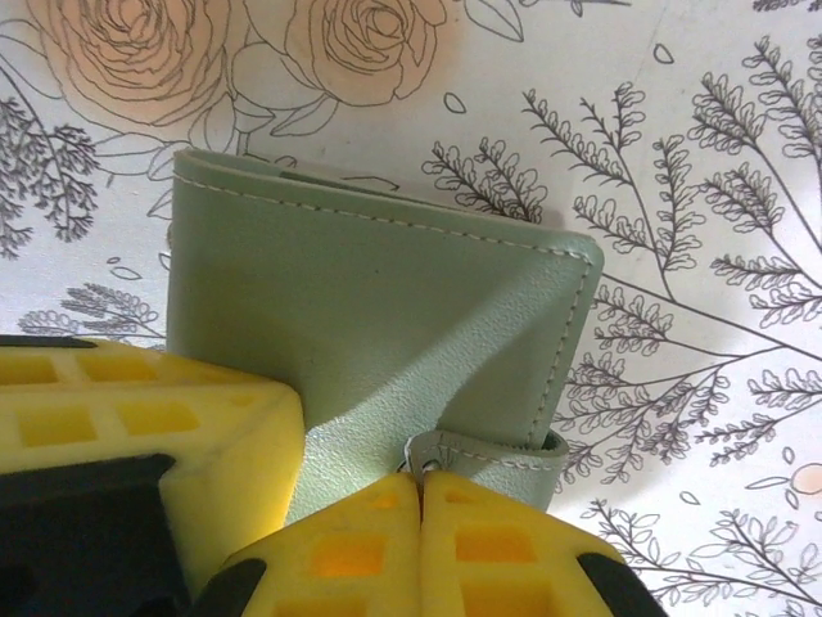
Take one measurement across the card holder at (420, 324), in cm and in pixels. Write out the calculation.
Actual span ≈ 7.4 cm
Edge pixels: (168, 319), (561, 394)
Apparent span = √((561 - 168)² + (394 - 319)²) = 400 px
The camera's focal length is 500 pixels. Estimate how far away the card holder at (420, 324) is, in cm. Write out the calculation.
Distance from the camera = focal length · actual span / apparent span = 500 · 7.4 / 400 = 9.2 cm
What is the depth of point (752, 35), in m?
0.087
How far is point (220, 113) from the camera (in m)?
0.094
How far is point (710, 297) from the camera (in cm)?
10.3
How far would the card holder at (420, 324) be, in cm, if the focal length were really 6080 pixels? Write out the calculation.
Distance from the camera = focal length · actual span / apparent span = 6080 · 7.4 / 400 = 112.5 cm
